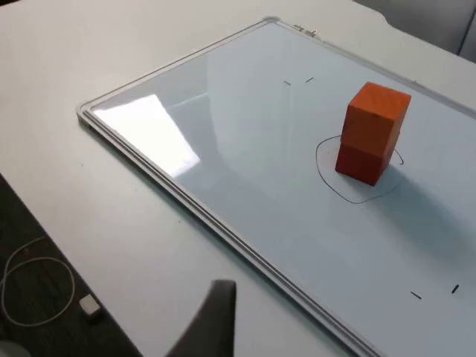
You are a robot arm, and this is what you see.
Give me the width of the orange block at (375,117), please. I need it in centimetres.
6.4 centimeters
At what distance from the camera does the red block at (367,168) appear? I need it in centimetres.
51.2 centimeters
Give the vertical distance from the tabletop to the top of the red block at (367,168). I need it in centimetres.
5.0 centimeters
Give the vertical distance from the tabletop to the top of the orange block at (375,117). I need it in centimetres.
11.2 centimeters
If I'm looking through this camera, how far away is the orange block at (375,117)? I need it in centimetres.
46.1 centimeters
